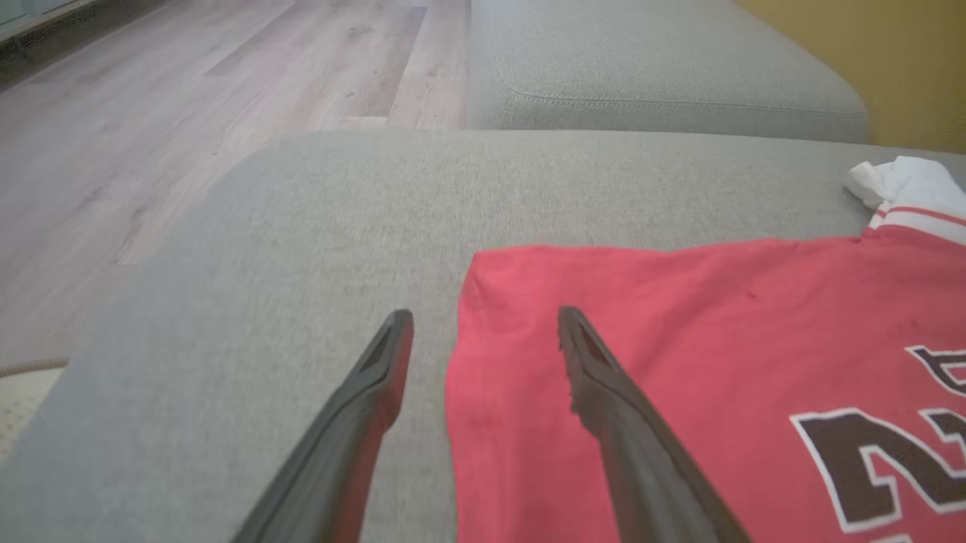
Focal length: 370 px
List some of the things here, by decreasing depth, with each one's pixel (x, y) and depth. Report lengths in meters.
1. gray sofa: [708, 66], 0.472 m
2. gray sofa: [184, 402], 0.163 m
3. red sports jersey: [819, 386], 0.159 m

